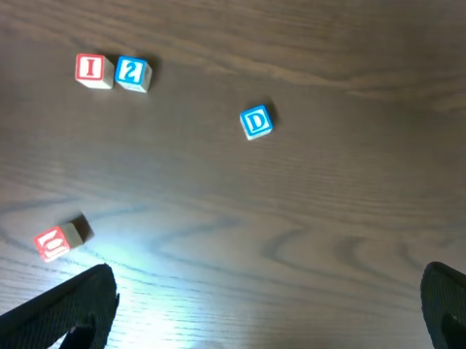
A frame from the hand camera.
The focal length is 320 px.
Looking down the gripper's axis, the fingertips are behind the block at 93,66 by 0.294 meters.
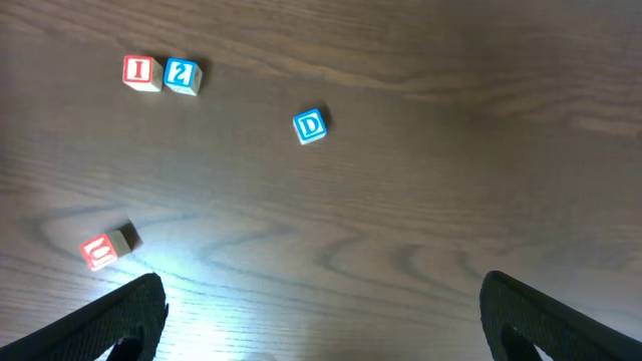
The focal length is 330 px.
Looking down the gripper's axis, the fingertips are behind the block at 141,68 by 0.294 meters.
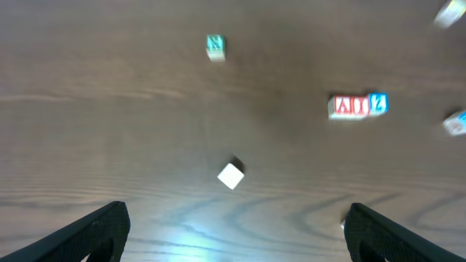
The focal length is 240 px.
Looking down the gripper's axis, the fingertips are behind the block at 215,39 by 0.384 meters.
